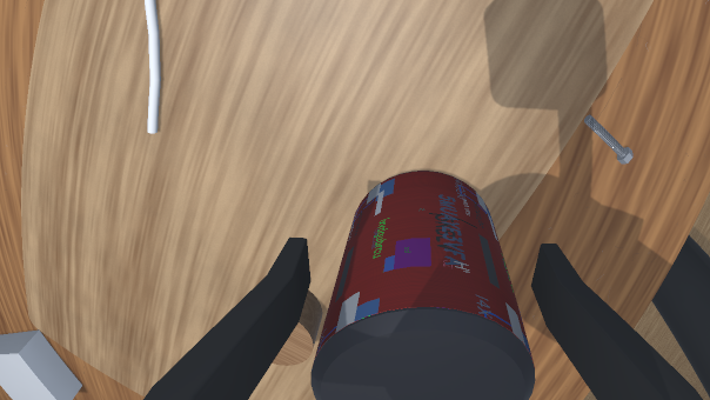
(1) In which lateral direction, left or right, does the bolt at (x=610, y=140) sit relative to the gripper? Answer in a sentence.
Solution: Compared with the jaws, the bolt at (x=610, y=140) is off to the right.
(2) Is the spot at (x=569, y=47) on the gripper's right or left side? Answer in a sentence.
Solution: With respect to the fingers, the spot at (x=569, y=47) is located on the right.
(3) Is the fingertip distance to the can at (x=422, y=322) shorter than 0.6 inches? Yes or no?
Solution: No.
